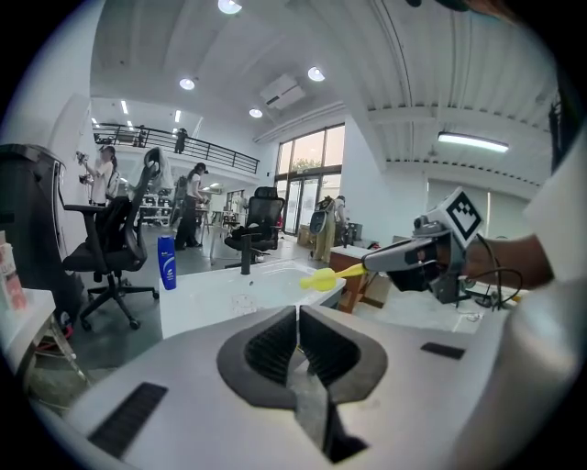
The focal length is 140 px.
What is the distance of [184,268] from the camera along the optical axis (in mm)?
1482

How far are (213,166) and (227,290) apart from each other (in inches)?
247.66

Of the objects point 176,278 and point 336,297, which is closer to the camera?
point 176,278

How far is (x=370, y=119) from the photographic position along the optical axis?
1560mm

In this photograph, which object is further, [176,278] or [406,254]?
[176,278]

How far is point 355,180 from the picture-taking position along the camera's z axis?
142.11 inches

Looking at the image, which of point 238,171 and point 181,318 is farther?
point 238,171

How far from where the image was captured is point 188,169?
428.4 centimetres

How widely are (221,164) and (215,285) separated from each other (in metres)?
6.384

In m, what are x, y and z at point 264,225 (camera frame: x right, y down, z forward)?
(-0.381, -0.115, 1.715)

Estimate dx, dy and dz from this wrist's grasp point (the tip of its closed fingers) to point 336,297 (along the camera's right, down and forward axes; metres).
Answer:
(0.188, 0.248, 0.495)

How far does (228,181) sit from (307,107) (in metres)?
4.573

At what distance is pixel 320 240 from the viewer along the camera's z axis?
2.518m

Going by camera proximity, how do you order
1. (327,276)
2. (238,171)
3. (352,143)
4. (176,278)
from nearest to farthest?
1. (327,276)
2. (176,278)
3. (352,143)
4. (238,171)

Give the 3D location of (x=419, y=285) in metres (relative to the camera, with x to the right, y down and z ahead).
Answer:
(0.191, 0.079, 0.161)

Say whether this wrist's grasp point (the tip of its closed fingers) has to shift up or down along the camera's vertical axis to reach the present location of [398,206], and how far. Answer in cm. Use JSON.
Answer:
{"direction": "up", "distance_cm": 76.2}

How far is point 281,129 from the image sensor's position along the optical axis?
499.8 cm

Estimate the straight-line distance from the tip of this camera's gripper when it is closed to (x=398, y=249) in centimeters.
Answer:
14.7

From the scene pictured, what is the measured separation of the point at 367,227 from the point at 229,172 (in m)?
5.890

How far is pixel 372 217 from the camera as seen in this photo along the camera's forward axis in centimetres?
333.7

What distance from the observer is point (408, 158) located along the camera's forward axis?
2.467 m

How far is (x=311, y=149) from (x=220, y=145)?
3900mm

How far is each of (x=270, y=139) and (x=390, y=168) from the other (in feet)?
17.901

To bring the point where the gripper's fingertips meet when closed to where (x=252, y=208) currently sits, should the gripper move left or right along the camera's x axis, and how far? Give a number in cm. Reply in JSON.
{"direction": "left", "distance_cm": 59.2}

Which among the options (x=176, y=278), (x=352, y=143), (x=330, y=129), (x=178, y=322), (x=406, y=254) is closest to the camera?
(x=406, y=254)

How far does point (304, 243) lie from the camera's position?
406.1 centimetres

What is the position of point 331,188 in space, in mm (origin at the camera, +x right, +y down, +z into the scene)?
(1232, -1536, 4402)
